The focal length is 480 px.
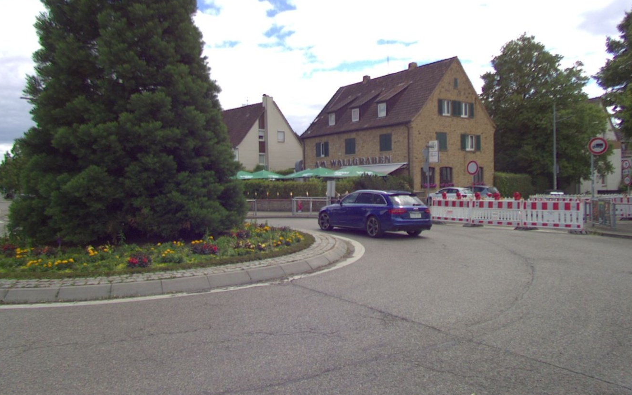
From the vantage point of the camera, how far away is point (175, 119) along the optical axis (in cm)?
1102

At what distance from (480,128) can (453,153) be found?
15.0 ft

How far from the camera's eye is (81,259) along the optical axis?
8.93m

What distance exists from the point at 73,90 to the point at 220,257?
505cm

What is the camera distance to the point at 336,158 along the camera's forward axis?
149ft

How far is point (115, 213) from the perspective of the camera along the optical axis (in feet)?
35.7

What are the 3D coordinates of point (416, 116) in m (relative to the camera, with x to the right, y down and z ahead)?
(7.94, -6.22, 37.91)

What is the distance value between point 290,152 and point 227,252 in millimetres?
49552

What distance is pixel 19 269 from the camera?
332 inches

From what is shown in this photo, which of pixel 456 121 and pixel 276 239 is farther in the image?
pixel 456 121

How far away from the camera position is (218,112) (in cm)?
1194

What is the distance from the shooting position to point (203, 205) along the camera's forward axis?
11.0 meters

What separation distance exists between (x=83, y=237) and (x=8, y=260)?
156cm

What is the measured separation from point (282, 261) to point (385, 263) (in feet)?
7.22

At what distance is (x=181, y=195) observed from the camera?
35.8 feet

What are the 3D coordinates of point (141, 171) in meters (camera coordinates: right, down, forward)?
(-3.82, -0.56, 10.34)

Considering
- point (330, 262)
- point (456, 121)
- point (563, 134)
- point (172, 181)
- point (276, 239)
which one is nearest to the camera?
point (330, 262)

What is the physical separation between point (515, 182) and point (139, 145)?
42.5 m

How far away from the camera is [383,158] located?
1588 inches

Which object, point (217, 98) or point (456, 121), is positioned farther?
point (456, 121)

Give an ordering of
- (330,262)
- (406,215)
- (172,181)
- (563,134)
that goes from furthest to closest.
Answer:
1. (563,134)
2. (406,215)
3. (172,181)
4. (330,262)

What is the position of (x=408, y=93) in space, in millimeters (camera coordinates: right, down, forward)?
(8086, -8854, 41803)

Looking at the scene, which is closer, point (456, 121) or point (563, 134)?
point (456, 121)
